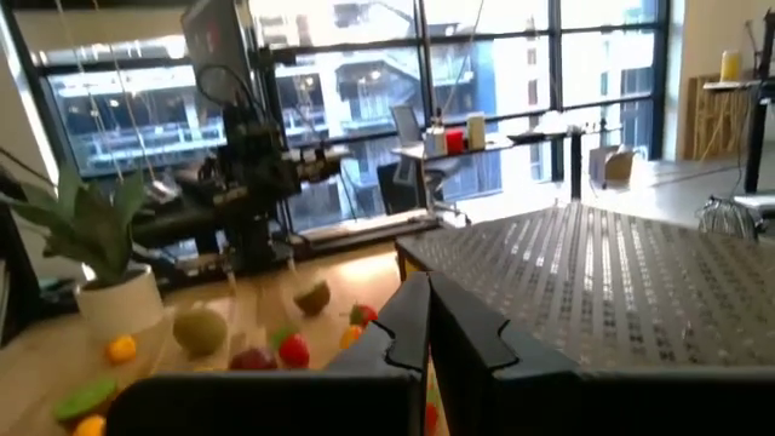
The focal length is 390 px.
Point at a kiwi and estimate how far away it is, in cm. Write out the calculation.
Position in the image: (200, 331)
Opposite edges: (200, 308), (200, 355)
Size in the image = 355 - 308 = 47 px
True size ≈ 5.6 cm
Distance from the camera = focal length × true size / size in the image = 390 × 5.6 / 47 = 46.5 cm
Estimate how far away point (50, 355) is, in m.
0.52
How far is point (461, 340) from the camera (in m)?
0.07
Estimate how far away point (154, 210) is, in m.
1.04
